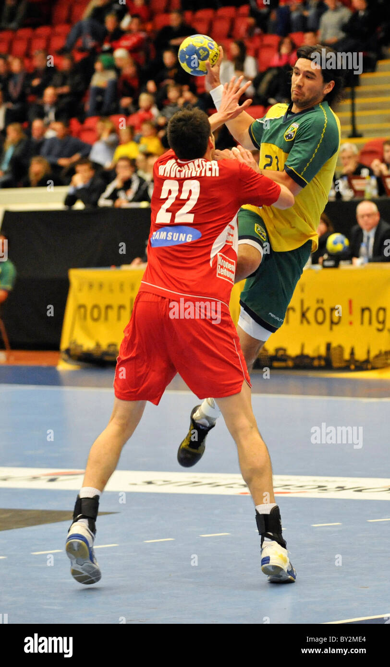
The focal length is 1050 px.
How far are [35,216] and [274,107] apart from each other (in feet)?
32.8

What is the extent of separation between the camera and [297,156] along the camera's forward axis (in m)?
5.64

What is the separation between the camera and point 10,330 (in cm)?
1630

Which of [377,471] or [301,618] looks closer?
[301,618]

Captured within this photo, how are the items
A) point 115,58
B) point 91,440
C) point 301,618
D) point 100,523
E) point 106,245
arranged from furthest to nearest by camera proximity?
point 115,58, point 106,245, point 91,440, point 100,523, point 301,618

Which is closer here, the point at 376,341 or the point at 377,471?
the point at 377,471

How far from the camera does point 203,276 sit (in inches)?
180

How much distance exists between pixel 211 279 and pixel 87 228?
35.7ft

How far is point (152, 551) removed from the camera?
4.99 meters

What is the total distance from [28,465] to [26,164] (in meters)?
12.6

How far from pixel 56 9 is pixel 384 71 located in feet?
31.4

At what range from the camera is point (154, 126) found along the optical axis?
1731 centimetres

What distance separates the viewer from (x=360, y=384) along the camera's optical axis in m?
11.7

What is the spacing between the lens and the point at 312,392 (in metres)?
11.0

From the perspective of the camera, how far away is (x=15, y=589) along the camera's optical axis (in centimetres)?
427

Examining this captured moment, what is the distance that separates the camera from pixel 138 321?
4621 mm

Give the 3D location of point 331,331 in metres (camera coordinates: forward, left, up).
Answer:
(12.41, -1.62, 0.02)

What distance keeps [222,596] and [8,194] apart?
47.6ft

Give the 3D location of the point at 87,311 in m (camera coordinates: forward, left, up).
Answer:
(14.06, 1.44, 0.29)

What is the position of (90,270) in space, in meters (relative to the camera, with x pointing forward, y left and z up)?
(13.95, 1.40, 0.84)

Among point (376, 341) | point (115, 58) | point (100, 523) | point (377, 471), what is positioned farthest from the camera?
point (115, 58)

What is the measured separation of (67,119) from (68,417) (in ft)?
39.9

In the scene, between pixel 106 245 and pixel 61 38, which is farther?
pixel 61 38
